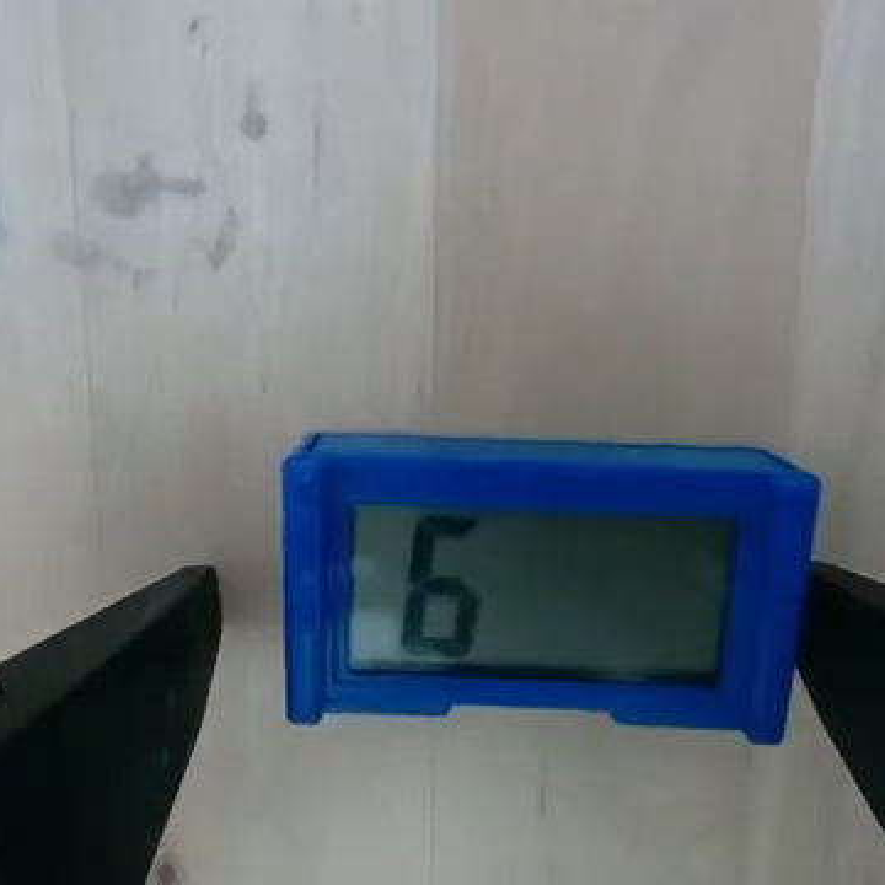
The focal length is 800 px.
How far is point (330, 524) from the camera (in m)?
0.097
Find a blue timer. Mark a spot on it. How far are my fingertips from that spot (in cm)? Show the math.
Where the fingertips would meet: pixel (500, 590), depth ≈ 11.0 cm
Blue timer: pixel (527, 574), depth ≈ 9.8 cm
Ahead = object depth - fingertip depth = 9.8 - 11.0 = -1.2 cm
Right of the fingertips ≈ 0.2 cm
Down from the fingertips ≈ -0.4 cm
Distance = √(ahead² + right² + down²) = √((-1.2)² + 0.2² + (-0.4)²) = 1.3 cm
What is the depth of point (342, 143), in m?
0.099
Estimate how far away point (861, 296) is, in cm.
10.0
